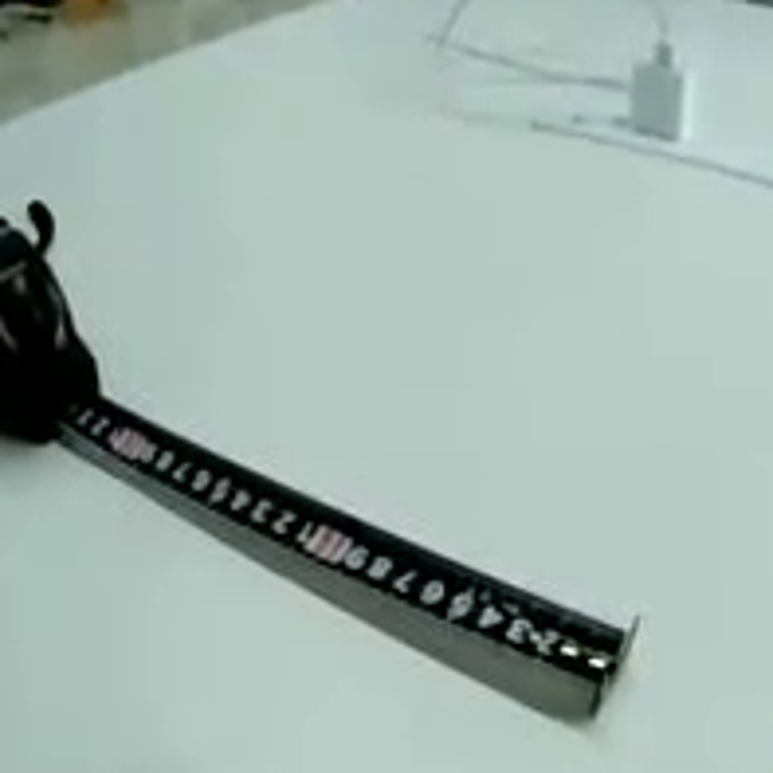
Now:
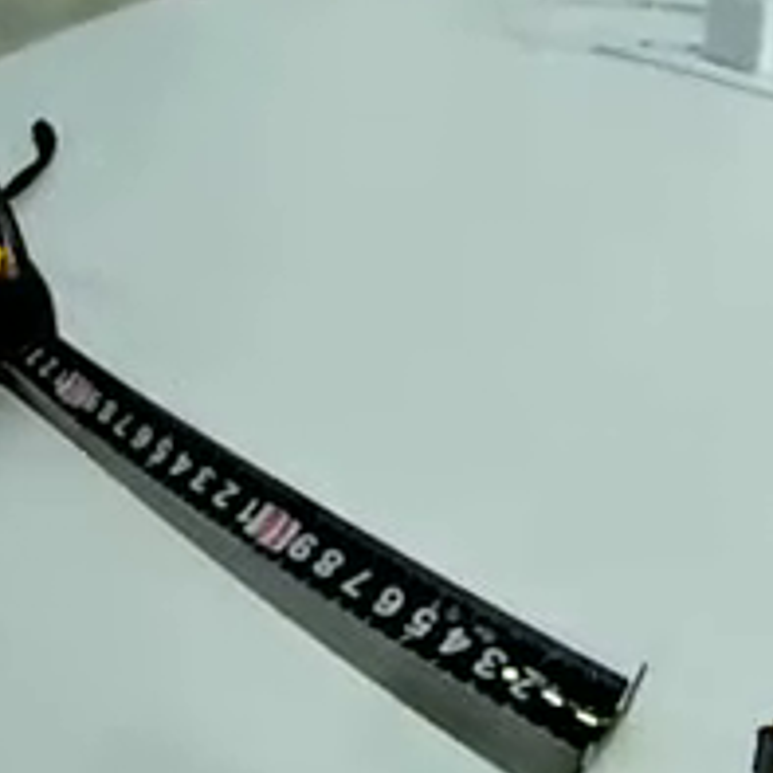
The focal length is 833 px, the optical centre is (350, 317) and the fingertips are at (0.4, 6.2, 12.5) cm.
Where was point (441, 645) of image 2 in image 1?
[479, 620]
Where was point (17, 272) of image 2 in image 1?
[65, 342]
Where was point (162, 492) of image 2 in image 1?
[226, 523]
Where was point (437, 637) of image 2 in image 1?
[475, 615]
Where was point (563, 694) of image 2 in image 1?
[579, 646]
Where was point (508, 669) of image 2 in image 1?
[533, 633]
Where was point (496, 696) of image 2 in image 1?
[527, 653]
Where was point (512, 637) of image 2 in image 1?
[532, 609]
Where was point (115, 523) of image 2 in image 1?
[185, 551]
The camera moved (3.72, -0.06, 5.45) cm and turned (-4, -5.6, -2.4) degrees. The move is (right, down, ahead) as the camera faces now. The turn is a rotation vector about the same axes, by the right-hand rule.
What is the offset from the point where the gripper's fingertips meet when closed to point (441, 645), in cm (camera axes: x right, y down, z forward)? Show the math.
Same point in image 1: (479, 620)
Lens distortion: significant, but it mostly cancels in the depth
With the camera's turn undone = (479, 620) rotated by (4, 5.6, 2.4) degrees = (548, 568)
Parallax in x = 548 - 441 = 107 px
Pixels from centre = 548 - 350 = 198 px
Depth = (focal length * move right - pixels from centre * move ahead) / parallax = (833 * 3.72 - 198 * 5.45) / 107 = (3098.76 - 1079.1) / 107 = 2019.66 / 107 = 18.9 cm
Right of the camera ~ 2.2 cm
Down from the camera ~ 7.9 cm
From the fingertips = (right, down, depth) - fingertips = (2.2, 7.9, 18.9) - (0.4, 6.2, 12.5) = (1.8, 1.7, 6.4) cm
Is that point where the fingertips would close? no
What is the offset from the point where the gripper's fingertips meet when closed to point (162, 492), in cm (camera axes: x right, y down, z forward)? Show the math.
Same point in image 1: (226, 523)
Lens distortion: small
With the camera's turn undone = (226, 523) rotated by (4, 5.6, 2.4) degrees = (302, 457)
Parallax in x = 302 - 162 = 140 px
Pixels from centre = 302 - 350 = -48 px
Depth = (focal length * move right - pixels from centre * move ahead) / parallax = (833 * 3.72 - (-48) * 5.45) / 140 = (3098.76 - (-261.6)) / 140 = 3360.36 / 140 = 24.0 cm
Right of the camera ~ -5.6 cm
Down from the camera ~ 5.2 cm
From the fingertips = (right, down, depth) - fingertips = (-5.6, 5.2, 24.0) - (0.4, 6.2, 12.5) = (-6.0, -1.0, 11.5) cm
Is that point where the fingertips would close? no
